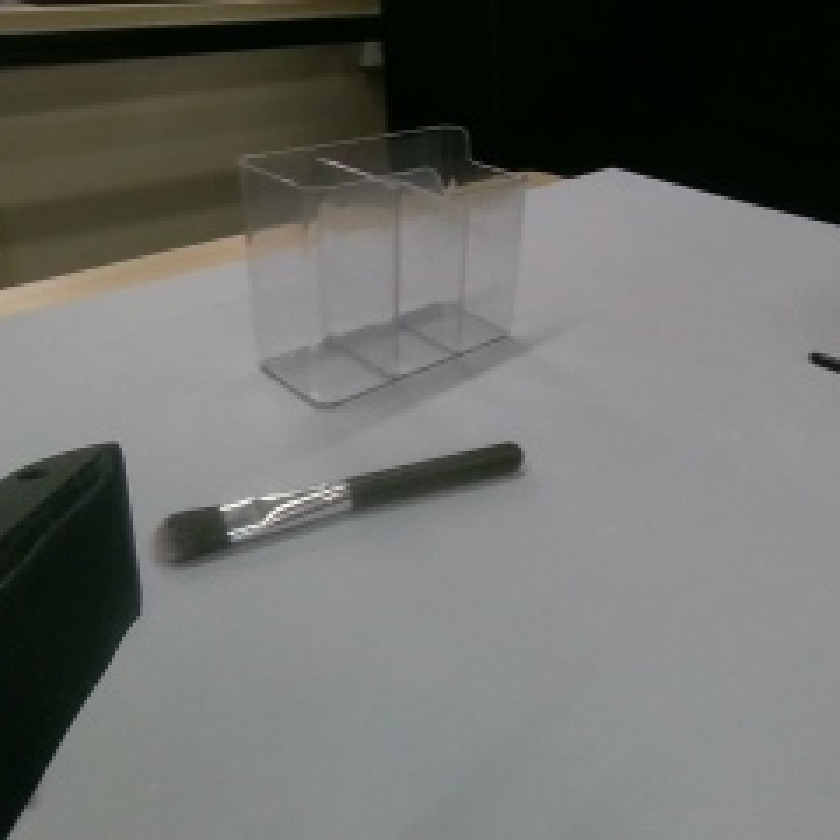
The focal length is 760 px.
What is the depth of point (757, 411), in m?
0.352
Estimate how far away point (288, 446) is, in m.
0.320
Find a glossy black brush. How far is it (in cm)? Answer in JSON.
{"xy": [201, 533], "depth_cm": 26.2}
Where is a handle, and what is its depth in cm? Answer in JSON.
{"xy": [390, 484], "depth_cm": 28.8}
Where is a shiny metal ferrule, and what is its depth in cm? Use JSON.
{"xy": [267, 516], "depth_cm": 27.6}
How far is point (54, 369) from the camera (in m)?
0.370
